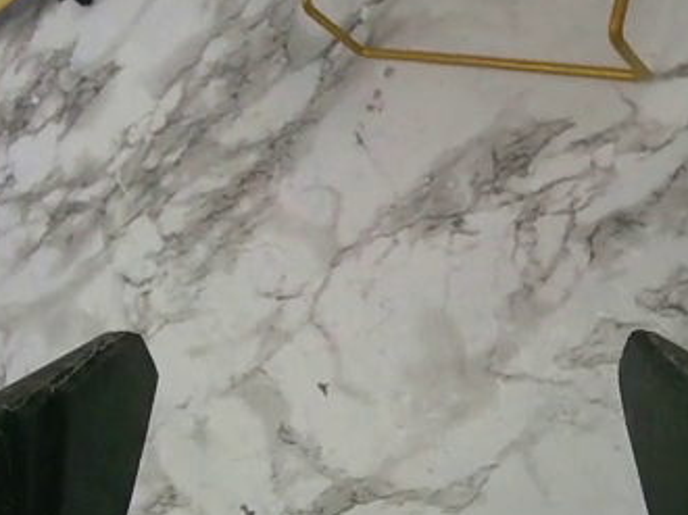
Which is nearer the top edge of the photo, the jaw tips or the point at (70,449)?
The jaw tips

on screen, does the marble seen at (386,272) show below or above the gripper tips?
Above

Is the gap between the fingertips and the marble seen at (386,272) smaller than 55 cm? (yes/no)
Yes

